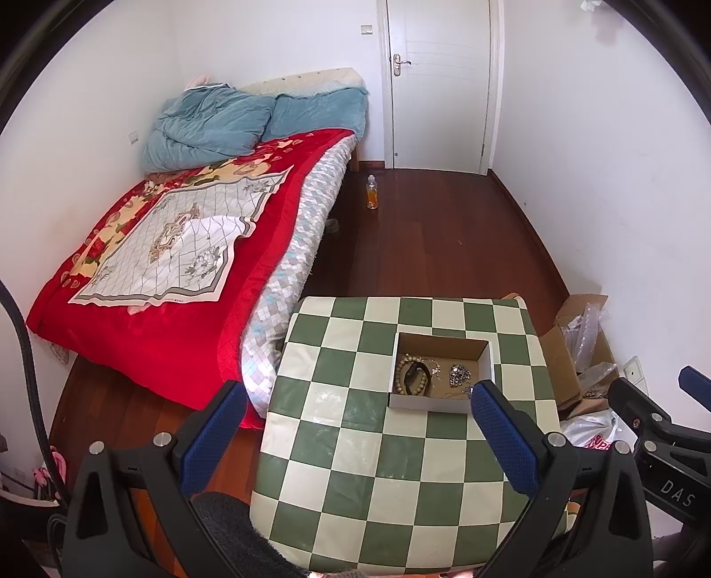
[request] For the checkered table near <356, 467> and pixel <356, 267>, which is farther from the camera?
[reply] It's pixel <356, 267>.
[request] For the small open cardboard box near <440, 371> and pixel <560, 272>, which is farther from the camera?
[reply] It's pixel <560, 272>.
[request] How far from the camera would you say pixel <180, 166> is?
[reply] 135.4 cm from the camera.
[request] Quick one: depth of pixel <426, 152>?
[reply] I'd say 196.9 cm.
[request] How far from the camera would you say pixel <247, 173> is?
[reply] About 116.4 cm from the camera.
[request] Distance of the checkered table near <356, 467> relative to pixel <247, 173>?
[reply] Close to 131.1 cm.
